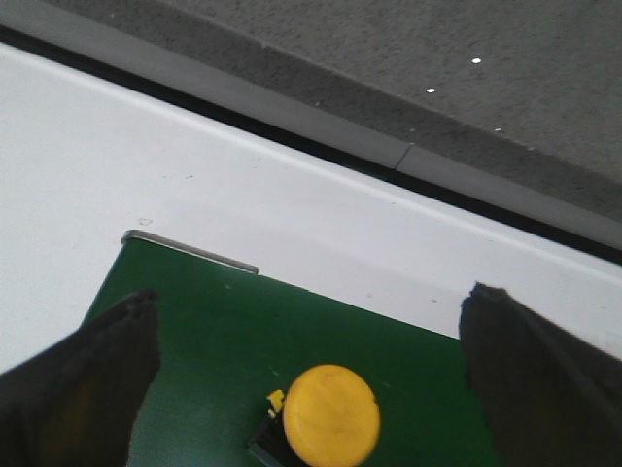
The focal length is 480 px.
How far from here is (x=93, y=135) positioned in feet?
1.249

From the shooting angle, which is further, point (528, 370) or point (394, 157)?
point (394, 157)

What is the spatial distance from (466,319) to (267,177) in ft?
0.998

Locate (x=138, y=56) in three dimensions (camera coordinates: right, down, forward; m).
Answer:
(-0.142, -0.127, 0.393)

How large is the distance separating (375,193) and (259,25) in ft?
0.557

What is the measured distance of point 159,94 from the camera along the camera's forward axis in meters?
0.420

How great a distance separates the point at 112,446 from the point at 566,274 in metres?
0.437

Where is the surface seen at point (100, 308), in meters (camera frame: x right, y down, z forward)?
(-0.110, 0.050, 0.249)

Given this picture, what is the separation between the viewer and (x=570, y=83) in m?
0.430

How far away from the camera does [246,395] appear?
24.3 centimetres

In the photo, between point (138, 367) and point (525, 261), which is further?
point (525, 261)

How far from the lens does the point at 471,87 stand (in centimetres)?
38.8

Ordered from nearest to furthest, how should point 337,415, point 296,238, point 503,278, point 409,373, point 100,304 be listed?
point 337,415 < point 100,304 < point 409,373 < point 296,238 < point 503,278

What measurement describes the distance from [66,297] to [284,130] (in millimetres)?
220

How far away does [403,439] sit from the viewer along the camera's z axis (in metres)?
0.252

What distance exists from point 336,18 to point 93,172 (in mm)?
225

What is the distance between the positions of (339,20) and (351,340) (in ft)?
0.833

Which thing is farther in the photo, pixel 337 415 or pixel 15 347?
pixel 15 347

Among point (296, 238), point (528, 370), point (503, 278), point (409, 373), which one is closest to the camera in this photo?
point (528, 370)

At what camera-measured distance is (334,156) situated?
436mm

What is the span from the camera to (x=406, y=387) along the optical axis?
26.6cm

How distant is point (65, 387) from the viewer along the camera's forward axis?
2.76 inches

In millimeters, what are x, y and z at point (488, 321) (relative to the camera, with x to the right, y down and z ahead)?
(37, 23, 102)
